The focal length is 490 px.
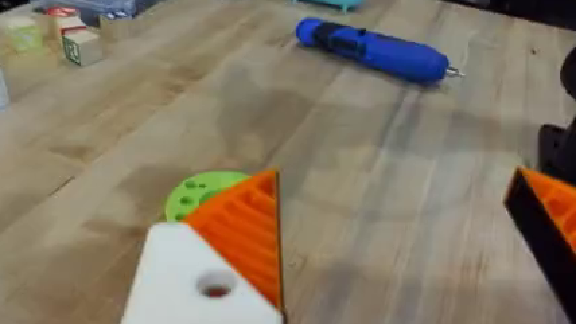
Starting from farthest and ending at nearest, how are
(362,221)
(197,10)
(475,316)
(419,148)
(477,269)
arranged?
(197,10) → (419,148) → (362,221) → (477,269) → (475,316)

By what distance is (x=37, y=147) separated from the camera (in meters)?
0.44

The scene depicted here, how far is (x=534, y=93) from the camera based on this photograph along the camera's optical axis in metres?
0.64

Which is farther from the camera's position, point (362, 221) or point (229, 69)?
point (229, 69)

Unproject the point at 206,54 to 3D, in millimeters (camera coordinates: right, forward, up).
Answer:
(-104, 627, 138)

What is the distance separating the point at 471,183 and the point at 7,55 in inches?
20.94

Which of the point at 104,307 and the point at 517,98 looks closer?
the point at 104,307

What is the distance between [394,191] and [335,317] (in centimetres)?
15.4

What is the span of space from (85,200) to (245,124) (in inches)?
7.11

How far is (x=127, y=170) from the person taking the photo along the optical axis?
0.43 m

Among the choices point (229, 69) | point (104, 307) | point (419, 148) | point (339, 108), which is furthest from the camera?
point (229, 69)

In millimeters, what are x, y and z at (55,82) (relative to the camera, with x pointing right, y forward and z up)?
(-254, 533, 87)

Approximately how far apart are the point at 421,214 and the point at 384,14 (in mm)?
489

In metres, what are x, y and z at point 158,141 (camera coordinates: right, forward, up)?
(-0.124, 0.467, 0.019)

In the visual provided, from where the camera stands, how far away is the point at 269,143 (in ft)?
1.60

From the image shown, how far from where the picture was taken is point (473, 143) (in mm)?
529

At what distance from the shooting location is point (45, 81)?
0.53 metres

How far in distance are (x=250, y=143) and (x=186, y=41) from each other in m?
0.24

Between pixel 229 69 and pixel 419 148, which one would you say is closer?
pixel 419 148

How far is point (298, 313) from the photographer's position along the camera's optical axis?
33.1 centimetres

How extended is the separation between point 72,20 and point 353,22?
16.18 inches

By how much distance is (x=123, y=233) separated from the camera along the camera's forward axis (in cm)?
37.0

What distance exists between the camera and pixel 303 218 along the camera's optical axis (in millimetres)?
406
